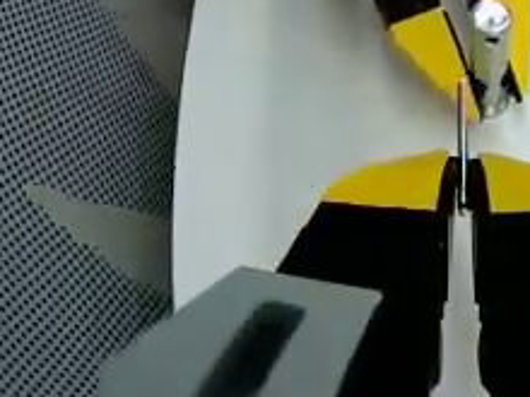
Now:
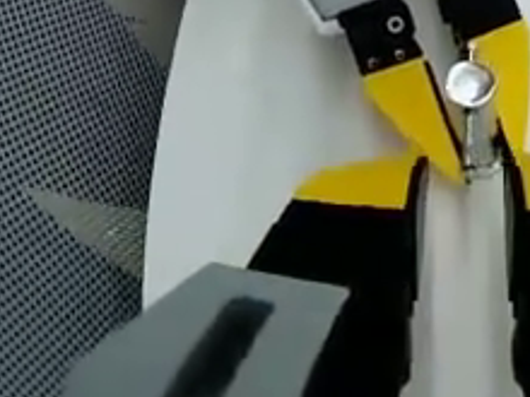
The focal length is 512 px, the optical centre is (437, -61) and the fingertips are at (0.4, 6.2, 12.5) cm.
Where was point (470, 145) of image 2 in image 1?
[489, 84]
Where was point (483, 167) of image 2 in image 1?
[493, 108]
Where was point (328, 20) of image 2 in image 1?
out of view
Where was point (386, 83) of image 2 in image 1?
[411, 29]
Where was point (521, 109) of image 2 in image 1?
[526, 57]
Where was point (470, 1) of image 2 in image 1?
out of view
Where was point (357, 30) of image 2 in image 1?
out of view
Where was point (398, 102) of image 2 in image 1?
[422, 45]
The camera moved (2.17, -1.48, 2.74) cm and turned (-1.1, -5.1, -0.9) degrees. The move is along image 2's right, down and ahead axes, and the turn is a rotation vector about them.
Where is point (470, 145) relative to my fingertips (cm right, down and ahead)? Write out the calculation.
Match in image 1: (489, 84)
Lens distortion: too large to triangulate
Estimated depth: about 14.7 cm
Right of the camera: about 1.0 cm
Down from the camera: about 6.3 cm
From the fingertips = (right, down, depth) - fingertips = (1.0, 6.3, 14.7) - (0.4, 6.2, 12.5) = (0.6, 0.1, 2.2) cm
Would the fingertips close on that exact spot? no
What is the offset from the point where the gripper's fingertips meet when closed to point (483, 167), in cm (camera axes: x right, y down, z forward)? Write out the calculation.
Match in image 1: (493, 108)
Lens distortion: too large to triangulate
Estimated depth: about 16.0 cm
Right of the camera: about 1.5 cm
Down from the camera: about 7.7 cm
From the fingertips = (right, down, depth) - fingertips = (1.5, 7.7, 16.0) - (0.4, 6.2, 12.5) = (1.1, 1.5, 3.5) cm
Would the fingertips close on that exact spot? no
